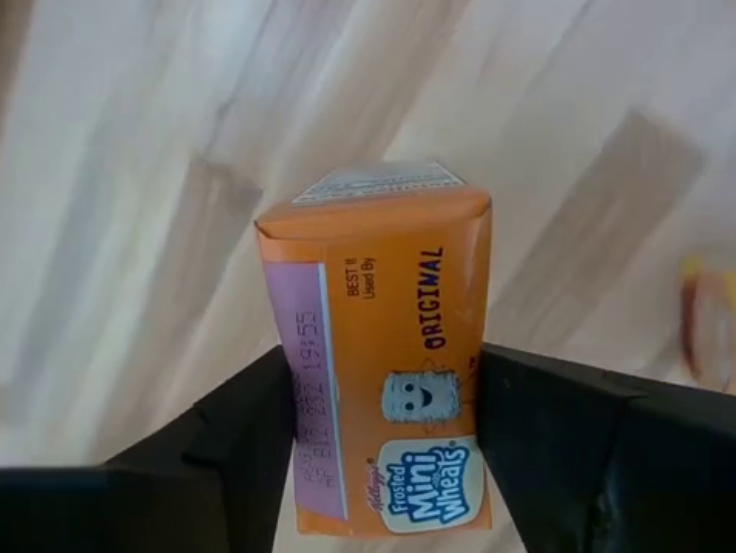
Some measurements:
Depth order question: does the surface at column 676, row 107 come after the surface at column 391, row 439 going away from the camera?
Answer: Yes
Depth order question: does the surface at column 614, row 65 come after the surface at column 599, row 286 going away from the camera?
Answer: No
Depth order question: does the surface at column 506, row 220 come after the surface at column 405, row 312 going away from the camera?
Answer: Yes
